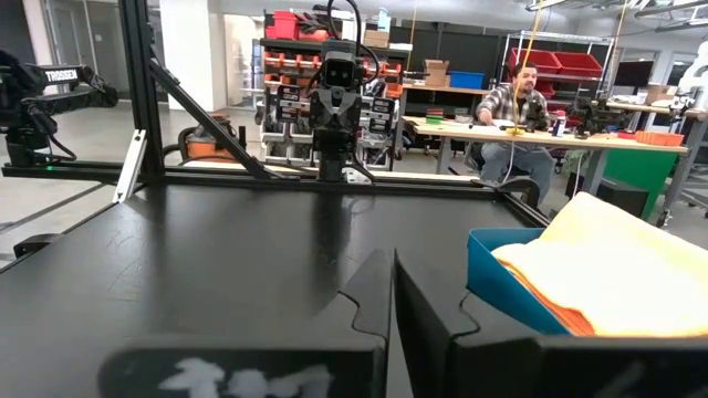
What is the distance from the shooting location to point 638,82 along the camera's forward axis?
3.504m

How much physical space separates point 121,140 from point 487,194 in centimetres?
388.3

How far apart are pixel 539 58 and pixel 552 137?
5.668 feet

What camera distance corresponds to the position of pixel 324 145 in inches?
28.26

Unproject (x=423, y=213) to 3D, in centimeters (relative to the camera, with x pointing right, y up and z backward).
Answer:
(12.5, -2.6, -65.6)

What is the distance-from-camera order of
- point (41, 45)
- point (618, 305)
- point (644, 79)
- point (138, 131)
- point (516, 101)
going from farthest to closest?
point (41, 45) > point (644, 79) > point (516, 101) > point (138, 131) > point (618, 305)

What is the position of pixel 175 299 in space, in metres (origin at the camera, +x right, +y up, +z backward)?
(-0.189, -0.105, -0.375)

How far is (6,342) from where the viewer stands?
305 millimetres

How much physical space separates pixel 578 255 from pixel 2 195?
3.488 meters

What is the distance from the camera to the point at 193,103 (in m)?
0.669

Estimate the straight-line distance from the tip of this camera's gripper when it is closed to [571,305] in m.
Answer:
0.270

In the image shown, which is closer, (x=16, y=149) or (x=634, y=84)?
(x=16, y=149)

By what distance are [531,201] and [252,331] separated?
62.6 centimetres

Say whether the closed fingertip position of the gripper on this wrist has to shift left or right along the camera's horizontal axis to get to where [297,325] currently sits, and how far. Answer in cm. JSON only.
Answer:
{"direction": "left", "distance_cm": 6.7}

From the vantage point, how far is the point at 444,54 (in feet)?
12.282

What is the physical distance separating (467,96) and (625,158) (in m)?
1.508

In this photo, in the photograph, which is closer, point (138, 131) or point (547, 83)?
point (138, 131)

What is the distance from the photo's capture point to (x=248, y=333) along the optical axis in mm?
333

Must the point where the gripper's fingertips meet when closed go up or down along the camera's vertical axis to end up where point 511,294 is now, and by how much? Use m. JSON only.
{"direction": "down", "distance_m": 0.069}

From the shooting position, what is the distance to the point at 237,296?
0.386 meters

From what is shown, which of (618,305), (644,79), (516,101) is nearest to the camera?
(618,305)

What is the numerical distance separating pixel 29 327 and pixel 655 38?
5.390 metres

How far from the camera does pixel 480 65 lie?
3748mm

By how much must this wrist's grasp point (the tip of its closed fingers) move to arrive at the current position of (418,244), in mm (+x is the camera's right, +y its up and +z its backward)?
(84, -48, -424)

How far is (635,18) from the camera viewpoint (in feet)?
12.646

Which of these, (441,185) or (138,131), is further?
(441,185)

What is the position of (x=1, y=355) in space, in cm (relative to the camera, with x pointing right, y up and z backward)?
(-29.1, -12.8, -29.3)
